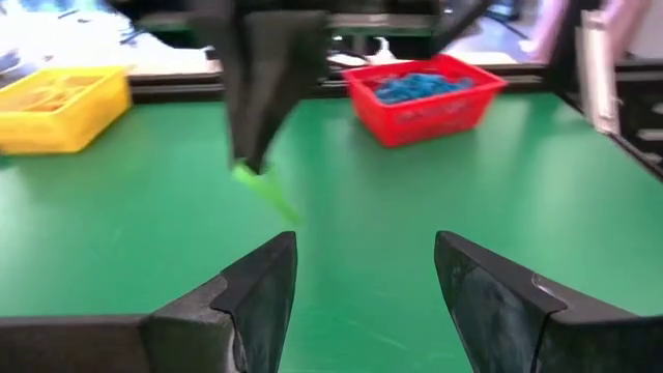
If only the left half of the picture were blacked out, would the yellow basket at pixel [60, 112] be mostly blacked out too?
Yes.

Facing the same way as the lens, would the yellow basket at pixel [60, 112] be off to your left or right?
Left.

